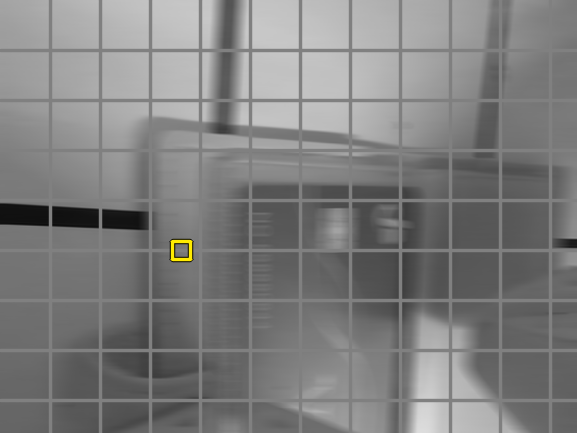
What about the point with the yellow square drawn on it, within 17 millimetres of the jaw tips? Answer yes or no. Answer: No
